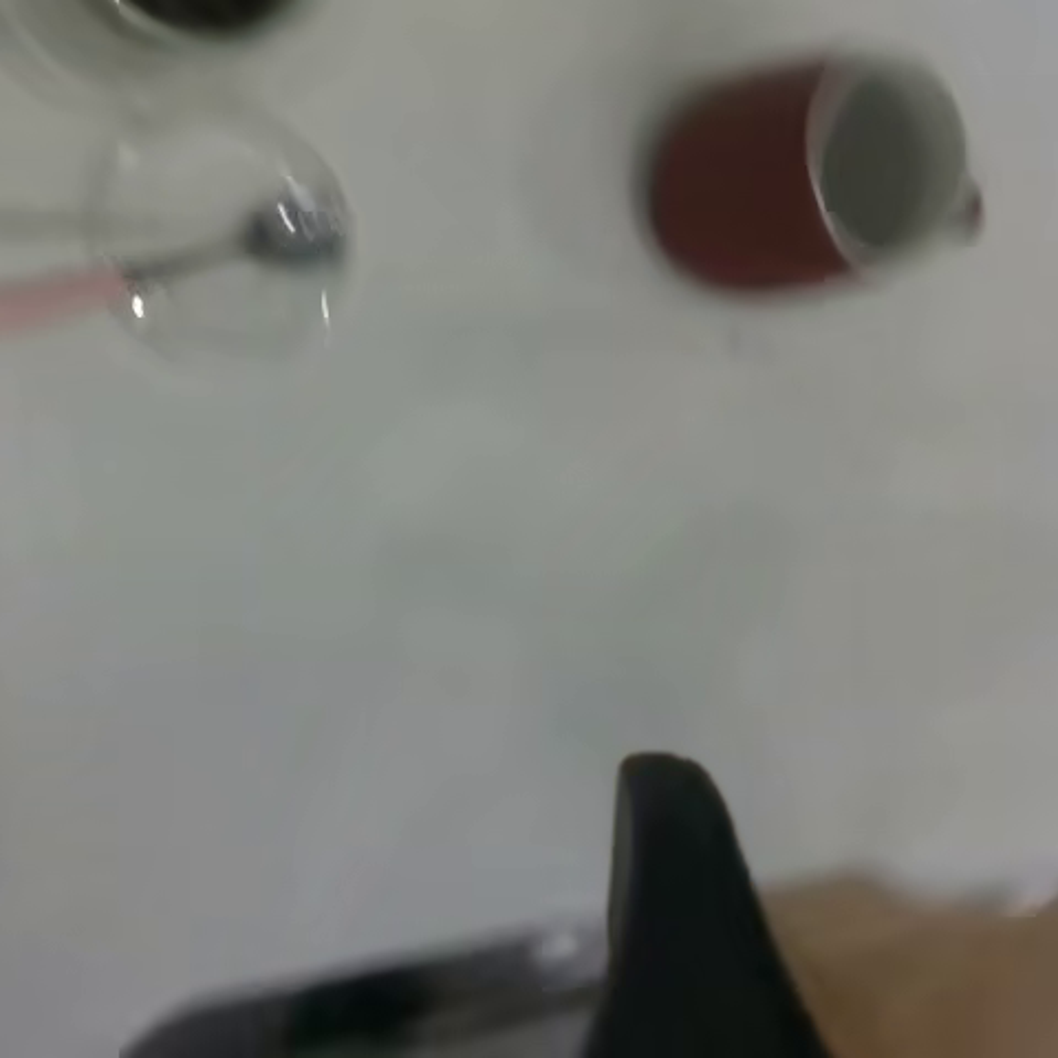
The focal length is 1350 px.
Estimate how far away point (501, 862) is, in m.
0.54
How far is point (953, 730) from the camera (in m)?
0.65
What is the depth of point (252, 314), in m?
0.47
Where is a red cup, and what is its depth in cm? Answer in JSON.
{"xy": [821, 170], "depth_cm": 46.0}
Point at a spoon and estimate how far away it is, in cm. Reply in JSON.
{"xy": [296, 230], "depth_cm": 47.0}
